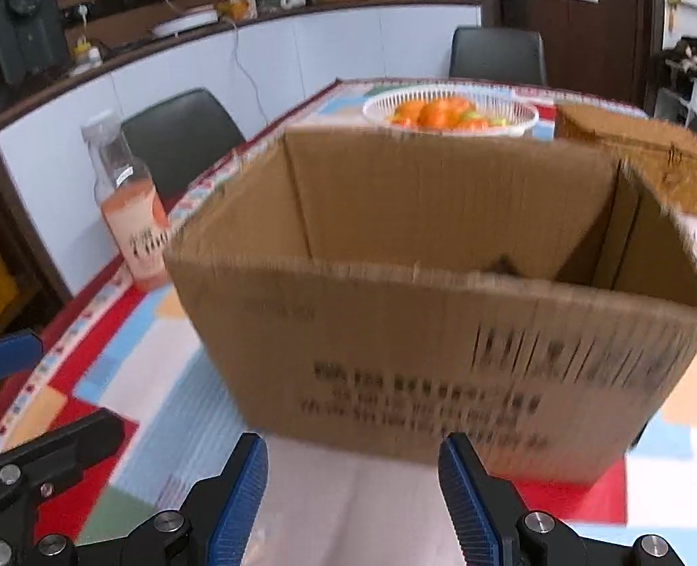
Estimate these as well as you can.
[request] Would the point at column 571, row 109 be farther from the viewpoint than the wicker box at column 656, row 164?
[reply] yes
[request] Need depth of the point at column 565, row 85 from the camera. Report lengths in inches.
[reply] Approximately 76.5 in.
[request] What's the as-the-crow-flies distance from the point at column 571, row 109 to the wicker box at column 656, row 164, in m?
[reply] They're about 0.141 m apart.
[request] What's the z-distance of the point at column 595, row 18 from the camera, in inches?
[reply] I'd estimate 63.5 in.
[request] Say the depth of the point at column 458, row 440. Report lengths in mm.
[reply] The point at column 458, row 440 sits about 107 mm away.
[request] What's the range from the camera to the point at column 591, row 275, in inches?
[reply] The camera is 10.4 in from the point at column 591, row 275.
